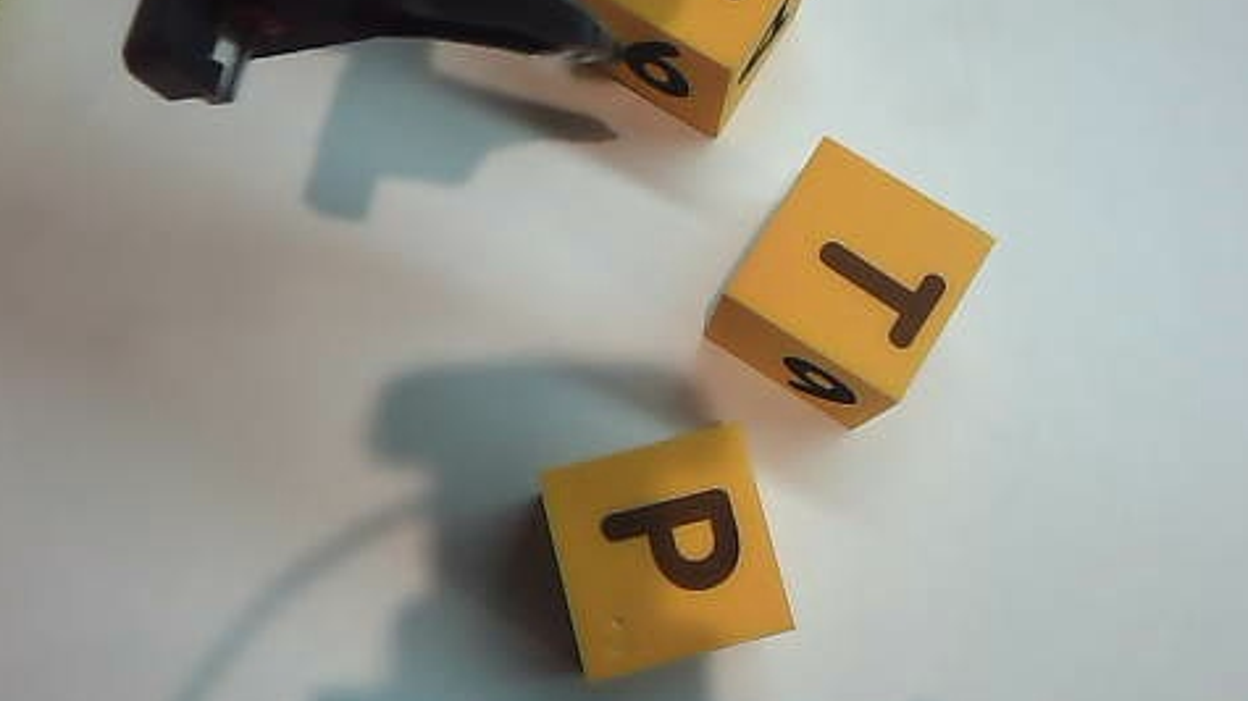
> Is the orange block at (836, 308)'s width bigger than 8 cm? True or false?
False
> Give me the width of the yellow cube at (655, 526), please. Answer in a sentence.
The physical width of the yellow cube at (655, 526) comes out to 4.9 cm.
